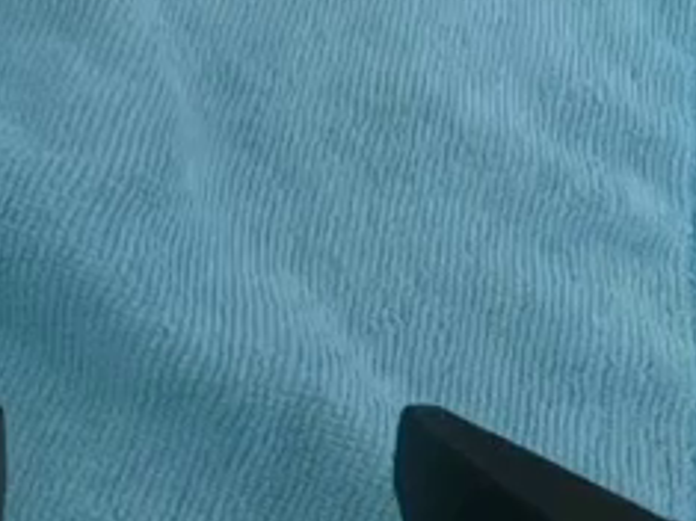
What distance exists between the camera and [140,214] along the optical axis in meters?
0.191

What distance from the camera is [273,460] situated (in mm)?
175

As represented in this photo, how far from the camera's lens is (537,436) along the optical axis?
194mm

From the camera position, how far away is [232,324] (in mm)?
186

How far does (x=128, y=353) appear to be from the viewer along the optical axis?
0.176 metres

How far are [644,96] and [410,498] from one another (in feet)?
0.543

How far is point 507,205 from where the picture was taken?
21.9 centimetres

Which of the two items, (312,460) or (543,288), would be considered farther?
(543,288)

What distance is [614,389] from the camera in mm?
205

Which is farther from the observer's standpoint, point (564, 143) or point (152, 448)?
point (564, 143)

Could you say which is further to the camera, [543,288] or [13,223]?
[543,288]

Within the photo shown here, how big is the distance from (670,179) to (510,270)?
1.95 inches

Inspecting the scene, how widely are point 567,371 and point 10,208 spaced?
11.4 cm

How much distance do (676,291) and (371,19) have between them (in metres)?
0.090

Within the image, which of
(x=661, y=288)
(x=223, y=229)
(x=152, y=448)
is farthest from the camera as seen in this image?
(x=661, y=288)

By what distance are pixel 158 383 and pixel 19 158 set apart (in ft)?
0.179

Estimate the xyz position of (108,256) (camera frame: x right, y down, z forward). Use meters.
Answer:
(-0.047, -0.001, 0.184)

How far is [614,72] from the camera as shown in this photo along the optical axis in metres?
0.248

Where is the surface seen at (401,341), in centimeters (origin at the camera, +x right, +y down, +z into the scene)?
(0.9, 1.6, 19.6)

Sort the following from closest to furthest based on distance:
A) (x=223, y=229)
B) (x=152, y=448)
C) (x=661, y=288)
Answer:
(x=152, y=448) → (x=223, y=229) → (x=661, y=288)

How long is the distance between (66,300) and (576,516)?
118 mm

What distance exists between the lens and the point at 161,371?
0.176 metres

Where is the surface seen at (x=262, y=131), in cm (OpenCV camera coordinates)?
(-1.9, -2.8, 21.0)
